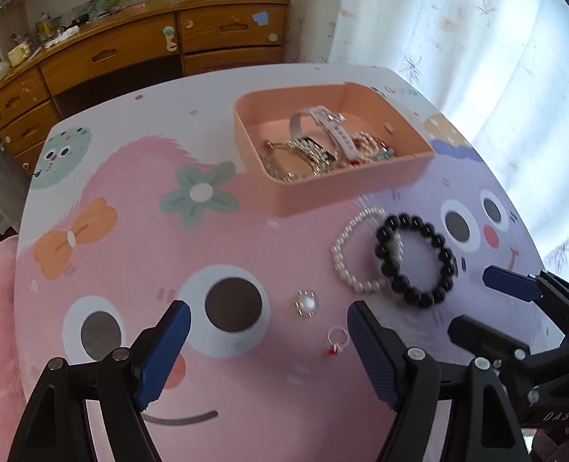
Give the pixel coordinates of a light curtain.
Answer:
[480, 51]

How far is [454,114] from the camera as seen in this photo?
0.347 metres

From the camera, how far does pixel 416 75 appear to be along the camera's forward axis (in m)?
0.383

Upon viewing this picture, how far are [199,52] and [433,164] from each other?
756 millimetres

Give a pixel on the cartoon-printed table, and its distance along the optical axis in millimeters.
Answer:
[121,238], 185 millimeters

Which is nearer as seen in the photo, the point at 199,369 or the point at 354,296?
the point at 199,369

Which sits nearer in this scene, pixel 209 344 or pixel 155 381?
pixel 155 381

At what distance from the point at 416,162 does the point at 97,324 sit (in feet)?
1.042

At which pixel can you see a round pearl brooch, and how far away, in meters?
[306, 303], 0.176 meters

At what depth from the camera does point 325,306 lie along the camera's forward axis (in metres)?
0.180

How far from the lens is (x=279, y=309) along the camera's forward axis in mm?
176

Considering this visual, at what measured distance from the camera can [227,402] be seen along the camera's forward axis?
0.138 meters

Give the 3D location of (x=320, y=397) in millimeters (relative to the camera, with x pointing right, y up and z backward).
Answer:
(27, -117, -147)

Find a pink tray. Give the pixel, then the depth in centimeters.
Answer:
(353, 183), 20.5 centimeters

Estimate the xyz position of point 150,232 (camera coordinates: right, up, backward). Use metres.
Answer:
(-0.114, -0.001, -0.192)

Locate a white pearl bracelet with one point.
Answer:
(347, 258)

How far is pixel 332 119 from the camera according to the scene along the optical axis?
20.1 cm

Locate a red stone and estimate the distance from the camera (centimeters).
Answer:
[336,339], 16.9 centimeters

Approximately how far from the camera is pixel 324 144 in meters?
0.260

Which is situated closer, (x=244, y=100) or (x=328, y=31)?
(x=244, y=100)

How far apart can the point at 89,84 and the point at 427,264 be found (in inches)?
39.07

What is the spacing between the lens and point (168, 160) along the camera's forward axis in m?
0.232

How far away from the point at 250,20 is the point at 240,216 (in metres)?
0.742
